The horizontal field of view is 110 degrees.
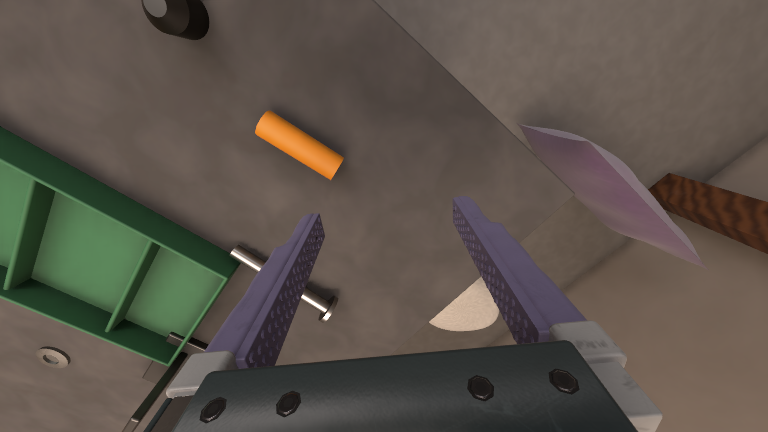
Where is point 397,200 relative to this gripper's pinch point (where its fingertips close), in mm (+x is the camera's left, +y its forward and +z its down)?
(-10, 60, -14)

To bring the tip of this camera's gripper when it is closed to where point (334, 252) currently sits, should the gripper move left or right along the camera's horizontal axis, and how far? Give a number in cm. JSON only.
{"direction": "left", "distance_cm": 4.7}

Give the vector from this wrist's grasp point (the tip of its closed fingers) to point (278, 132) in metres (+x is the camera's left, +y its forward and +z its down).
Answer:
(0.074, 0.017, -0.058)

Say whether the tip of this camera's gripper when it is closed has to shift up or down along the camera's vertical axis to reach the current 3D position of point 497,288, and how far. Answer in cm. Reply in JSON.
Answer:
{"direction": "down", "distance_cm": 2.6}

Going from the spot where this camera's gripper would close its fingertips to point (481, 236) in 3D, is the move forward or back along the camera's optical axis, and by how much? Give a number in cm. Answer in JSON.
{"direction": "back", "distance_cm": 4.9}

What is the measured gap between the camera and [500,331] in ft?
4.510

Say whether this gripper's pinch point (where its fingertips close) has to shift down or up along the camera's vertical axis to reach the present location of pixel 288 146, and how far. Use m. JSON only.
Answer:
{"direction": "up", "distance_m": 0.049}

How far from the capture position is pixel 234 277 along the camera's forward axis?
26.1cm

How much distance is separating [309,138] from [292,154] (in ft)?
0.055

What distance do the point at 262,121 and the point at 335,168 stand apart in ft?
0.186

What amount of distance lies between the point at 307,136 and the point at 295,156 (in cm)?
1.7

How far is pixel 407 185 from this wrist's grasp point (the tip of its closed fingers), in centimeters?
6.3

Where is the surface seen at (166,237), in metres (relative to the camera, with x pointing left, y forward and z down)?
(0.176, 0.220, 0.017)

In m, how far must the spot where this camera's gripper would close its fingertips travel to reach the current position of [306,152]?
0.076

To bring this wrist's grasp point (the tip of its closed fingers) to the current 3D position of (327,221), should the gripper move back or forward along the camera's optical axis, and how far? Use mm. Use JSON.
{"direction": "forward", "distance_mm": 68}

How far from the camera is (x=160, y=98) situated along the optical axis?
194 mm

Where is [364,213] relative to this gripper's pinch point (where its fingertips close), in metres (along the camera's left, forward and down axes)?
(0.018, 0.065, -0.003)

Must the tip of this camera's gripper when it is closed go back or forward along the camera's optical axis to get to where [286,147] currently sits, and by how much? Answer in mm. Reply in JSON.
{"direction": "forward", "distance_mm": 22}

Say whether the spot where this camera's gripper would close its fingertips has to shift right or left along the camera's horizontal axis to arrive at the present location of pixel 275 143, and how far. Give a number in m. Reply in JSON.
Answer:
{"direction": "left", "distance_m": 0.078}

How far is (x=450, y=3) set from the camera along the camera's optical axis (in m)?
0.802
